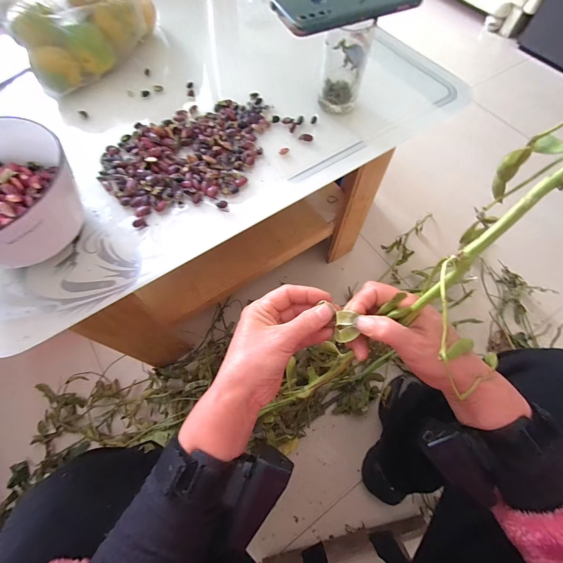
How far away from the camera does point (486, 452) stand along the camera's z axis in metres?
0.253

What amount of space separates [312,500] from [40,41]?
90.9 centimetres

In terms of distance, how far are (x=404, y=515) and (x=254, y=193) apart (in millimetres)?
706

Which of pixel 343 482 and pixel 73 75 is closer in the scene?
pixel 73 75

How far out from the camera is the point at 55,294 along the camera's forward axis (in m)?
0.299

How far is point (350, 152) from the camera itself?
385mm

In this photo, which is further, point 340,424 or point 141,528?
point 340,424

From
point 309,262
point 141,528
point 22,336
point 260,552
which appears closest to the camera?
point 141,528

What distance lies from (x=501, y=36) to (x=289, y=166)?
1.941 meters

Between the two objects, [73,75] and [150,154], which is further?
[73,75]

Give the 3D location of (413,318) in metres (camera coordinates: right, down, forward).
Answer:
(0.111, 0.032, 0.249)

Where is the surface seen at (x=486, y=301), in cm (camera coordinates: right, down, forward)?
(58.3, 5.8, 83.4)

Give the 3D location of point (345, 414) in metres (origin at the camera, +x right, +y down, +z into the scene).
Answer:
(0.153, 0.314, 0.695)

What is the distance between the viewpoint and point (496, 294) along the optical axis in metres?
0.844

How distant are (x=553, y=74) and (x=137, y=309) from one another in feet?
6.483

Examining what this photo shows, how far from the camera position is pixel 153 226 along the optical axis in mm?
338

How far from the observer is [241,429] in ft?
0.784

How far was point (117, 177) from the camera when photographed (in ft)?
1.182

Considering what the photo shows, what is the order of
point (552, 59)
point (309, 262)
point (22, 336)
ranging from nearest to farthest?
point (22, 336) → point (309, 262) → point (552, 59)

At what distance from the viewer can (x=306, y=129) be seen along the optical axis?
0.404 meters

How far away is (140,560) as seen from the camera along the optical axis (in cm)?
19.0

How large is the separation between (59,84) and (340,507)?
0.906 metres

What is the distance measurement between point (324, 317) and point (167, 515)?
0.186 meters
